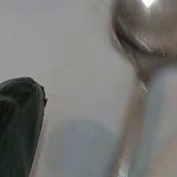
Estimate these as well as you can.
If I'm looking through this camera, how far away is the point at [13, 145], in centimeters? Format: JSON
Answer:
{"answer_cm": 7.8}
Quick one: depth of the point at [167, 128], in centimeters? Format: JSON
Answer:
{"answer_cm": 10.8}
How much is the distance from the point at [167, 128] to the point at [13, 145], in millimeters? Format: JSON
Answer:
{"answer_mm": 52}
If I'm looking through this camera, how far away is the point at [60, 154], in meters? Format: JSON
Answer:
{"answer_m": 0.108}
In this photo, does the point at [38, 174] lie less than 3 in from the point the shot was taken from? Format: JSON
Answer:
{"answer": false}
